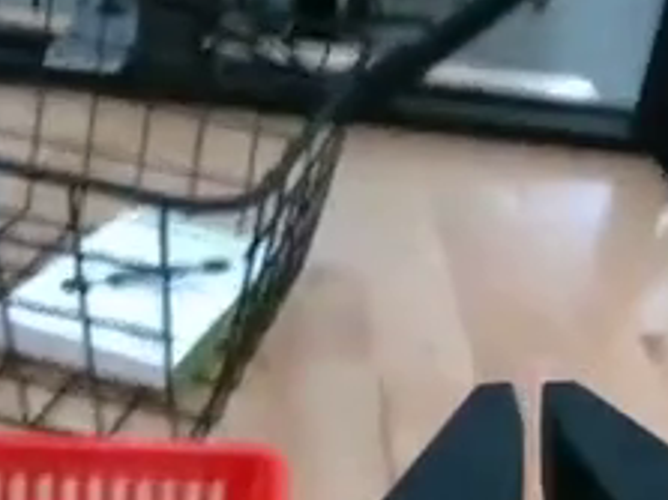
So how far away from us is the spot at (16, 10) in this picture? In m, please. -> 0.788 m
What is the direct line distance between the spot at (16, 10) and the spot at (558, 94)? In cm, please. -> 43.3 cm
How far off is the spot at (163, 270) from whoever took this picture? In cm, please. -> 41.6 cm
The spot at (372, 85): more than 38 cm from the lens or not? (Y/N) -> Y
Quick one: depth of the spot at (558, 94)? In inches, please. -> 30.1 in
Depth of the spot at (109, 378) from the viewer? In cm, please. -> 41.0 cm
